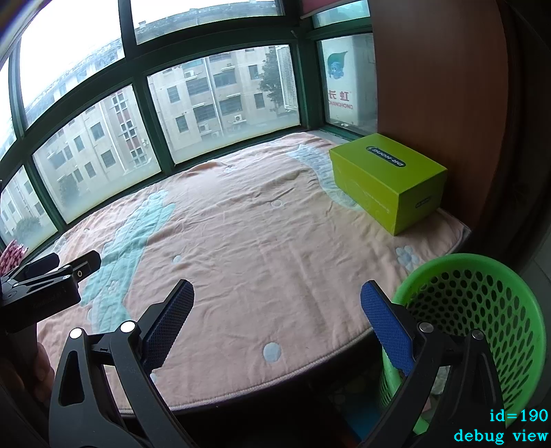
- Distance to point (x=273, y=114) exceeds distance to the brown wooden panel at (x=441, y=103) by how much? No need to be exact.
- 55 centimetres
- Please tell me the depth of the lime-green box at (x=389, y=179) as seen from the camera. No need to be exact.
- 29 centimetres
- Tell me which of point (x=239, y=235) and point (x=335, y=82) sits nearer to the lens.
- point (x=239, y=235)
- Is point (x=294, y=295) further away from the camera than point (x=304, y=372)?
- yes
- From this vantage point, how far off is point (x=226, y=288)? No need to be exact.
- 30 centimetres
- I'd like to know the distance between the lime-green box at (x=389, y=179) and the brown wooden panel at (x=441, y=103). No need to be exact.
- 19 centimetres
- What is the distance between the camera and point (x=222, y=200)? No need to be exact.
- 50 centimetres
